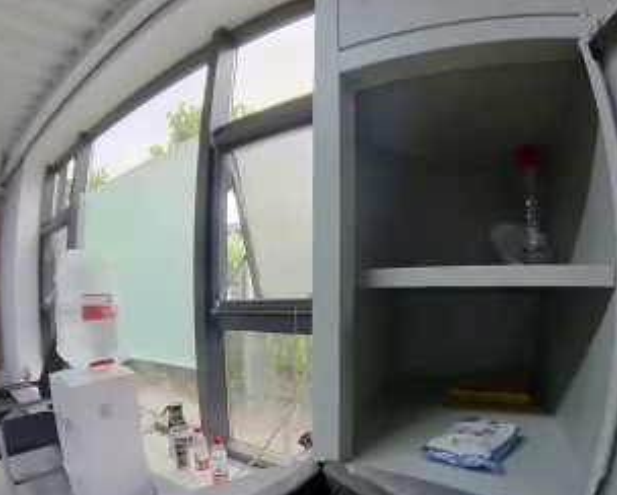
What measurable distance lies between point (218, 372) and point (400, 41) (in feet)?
4.61

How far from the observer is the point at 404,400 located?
46.3 centimetres

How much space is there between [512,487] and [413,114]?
44.1 cm

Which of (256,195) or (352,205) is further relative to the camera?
(256,195)

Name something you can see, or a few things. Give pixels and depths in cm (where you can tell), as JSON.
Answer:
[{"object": "glass vase", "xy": [532, 222]}, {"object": "packet", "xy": [471, 443], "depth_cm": 25.6}]

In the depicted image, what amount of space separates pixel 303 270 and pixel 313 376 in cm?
98.4

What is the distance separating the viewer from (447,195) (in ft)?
1.89

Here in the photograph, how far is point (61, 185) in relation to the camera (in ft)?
8.52

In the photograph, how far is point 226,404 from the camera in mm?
1349

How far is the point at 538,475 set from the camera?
0.657ft

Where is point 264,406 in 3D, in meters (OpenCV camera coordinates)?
(-0.214, 0.737, 1.302)

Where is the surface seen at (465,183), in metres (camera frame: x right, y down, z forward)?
(0.300, -0.132, 0.558)

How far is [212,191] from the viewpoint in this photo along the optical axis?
1.42m

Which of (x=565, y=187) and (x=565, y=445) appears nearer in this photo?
(x=565, y=445)

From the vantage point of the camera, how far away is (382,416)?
1.298 feet

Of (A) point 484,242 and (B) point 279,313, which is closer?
(A) point 484,242

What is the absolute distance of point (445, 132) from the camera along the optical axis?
1.415ft

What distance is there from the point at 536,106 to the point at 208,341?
1.38m
